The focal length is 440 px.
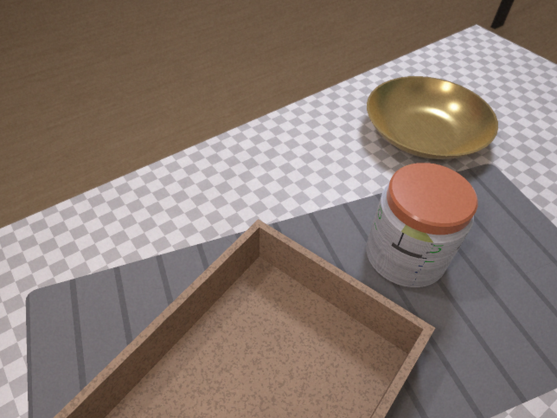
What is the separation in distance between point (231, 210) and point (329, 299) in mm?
152

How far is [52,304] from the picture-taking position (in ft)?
1.346

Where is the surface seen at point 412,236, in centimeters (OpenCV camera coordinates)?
(11.5, 2.4, 37.8)

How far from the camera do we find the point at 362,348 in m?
0.391

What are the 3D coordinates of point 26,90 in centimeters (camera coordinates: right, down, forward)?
(-119.0, -55.9, 205.9)

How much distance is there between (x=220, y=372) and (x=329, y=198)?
233 millimetres

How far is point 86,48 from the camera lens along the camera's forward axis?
7.609 ft

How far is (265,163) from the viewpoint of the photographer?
21.48 inches

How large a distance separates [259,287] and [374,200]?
0.177m

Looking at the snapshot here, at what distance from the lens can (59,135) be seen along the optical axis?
1859 millimetres

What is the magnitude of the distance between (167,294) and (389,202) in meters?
0.226

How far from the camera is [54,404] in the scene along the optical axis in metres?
0.352

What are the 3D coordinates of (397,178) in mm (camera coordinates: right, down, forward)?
(106, -27, 396)

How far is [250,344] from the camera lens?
38.9 centimetres

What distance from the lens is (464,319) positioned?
0.416 meters

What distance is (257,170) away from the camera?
1.766 ft
